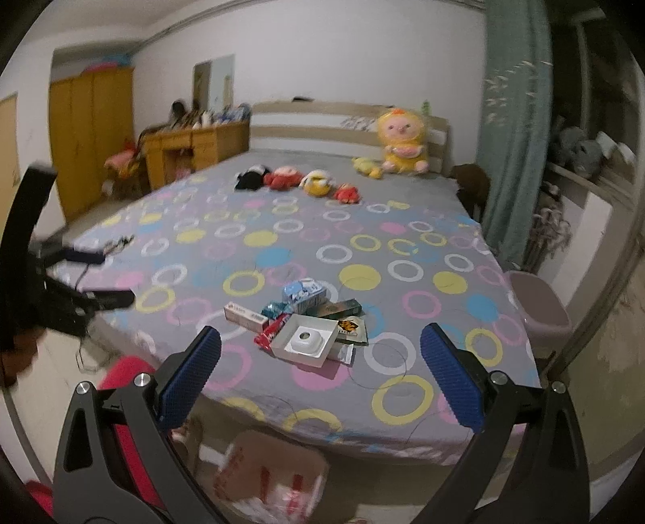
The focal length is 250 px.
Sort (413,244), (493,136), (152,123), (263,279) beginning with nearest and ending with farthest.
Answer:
(263,279) → (413,244) → (493,136) → (152,123)

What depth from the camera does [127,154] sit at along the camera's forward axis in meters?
2.241

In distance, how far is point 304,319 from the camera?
47.7 cm

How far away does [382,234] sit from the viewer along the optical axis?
0.867 m

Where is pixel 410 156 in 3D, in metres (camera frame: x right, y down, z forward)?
(0.614, -0.714, 1.569)

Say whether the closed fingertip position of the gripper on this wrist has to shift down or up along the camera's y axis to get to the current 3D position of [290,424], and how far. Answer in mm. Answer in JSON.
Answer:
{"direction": "down", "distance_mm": 237}

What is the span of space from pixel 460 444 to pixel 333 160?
1.985 meters

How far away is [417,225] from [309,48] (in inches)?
76.81

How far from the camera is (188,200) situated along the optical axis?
110.4 cm

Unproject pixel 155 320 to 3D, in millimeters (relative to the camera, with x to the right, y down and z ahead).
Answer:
(-382, 142, 462)

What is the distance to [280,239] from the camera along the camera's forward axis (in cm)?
80.4

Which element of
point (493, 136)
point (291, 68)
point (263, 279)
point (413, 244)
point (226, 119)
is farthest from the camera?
point (226, 119)

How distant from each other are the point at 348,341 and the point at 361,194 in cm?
91.5

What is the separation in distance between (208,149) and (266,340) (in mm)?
2055

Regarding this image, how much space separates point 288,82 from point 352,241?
6.372 feet

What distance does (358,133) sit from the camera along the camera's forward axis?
1.891m

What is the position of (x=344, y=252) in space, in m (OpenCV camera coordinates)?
(0.064, -0.017, 0.752)

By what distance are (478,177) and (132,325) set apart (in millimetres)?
1966

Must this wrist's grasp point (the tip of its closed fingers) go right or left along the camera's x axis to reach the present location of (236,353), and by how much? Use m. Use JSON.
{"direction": "left", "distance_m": 0.165}

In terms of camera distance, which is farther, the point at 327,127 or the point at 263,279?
the point at 327,127

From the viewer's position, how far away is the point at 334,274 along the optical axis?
0.658m

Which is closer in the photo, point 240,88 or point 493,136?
point 493,136

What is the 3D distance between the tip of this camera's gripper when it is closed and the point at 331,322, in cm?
34.0

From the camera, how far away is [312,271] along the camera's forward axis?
66.5cm

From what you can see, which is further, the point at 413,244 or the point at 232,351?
the point at 413,244

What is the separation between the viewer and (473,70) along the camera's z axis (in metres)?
1.300

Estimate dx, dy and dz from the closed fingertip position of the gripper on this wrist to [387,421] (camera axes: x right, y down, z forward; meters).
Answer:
(0.103, 0.225, 0.198)
